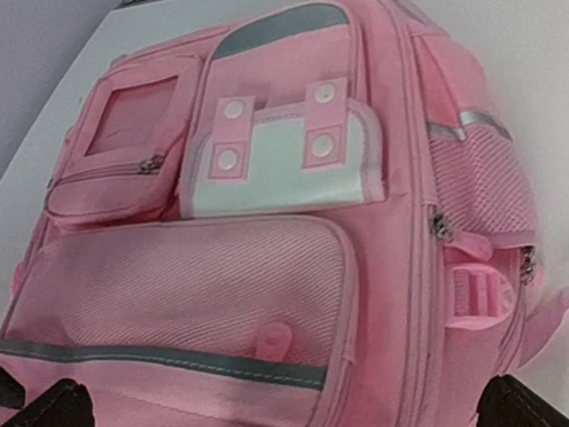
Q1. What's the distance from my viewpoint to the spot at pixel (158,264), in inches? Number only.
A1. 9

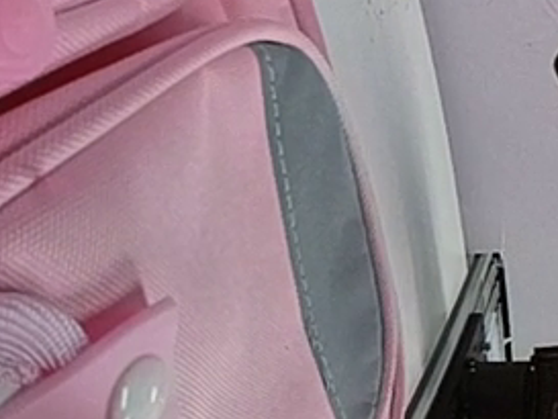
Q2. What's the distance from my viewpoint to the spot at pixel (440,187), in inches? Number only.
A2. 25

